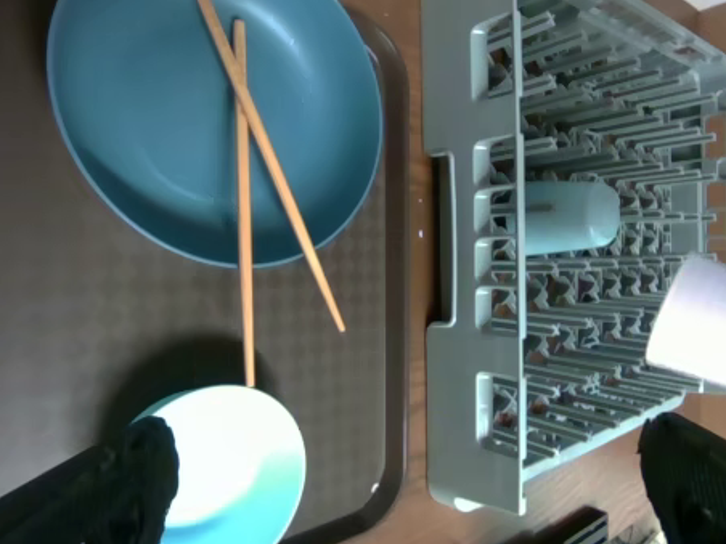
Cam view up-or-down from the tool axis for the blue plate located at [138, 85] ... up
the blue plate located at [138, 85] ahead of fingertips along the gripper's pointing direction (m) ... 0.25
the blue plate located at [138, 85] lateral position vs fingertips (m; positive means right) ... -0.16
